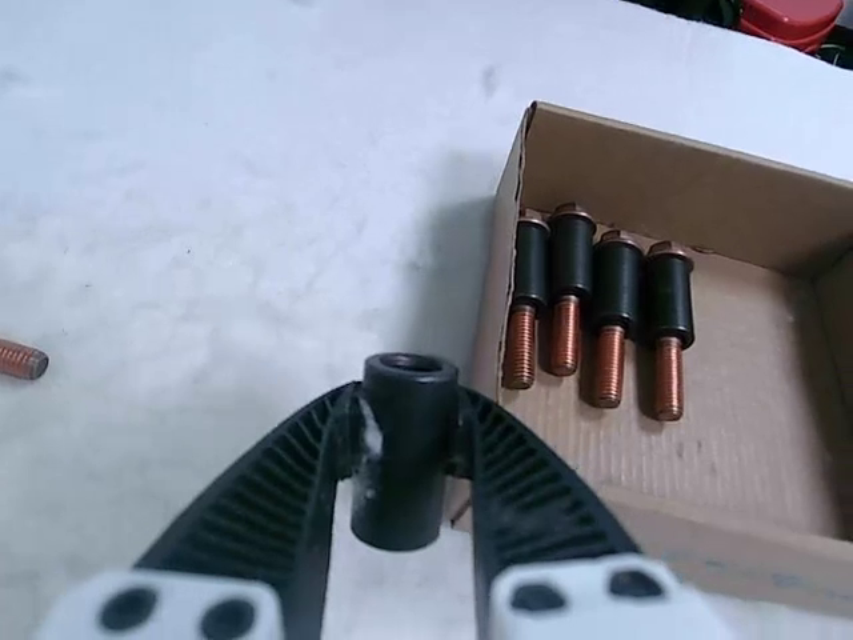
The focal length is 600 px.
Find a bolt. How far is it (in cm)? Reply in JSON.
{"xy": [573, 227], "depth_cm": 24.4}
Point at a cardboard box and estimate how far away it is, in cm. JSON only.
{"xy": [736, 492], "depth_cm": 20.8}
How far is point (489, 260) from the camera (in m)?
0.24
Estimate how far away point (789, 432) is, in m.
0.23
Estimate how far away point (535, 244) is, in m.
0.24
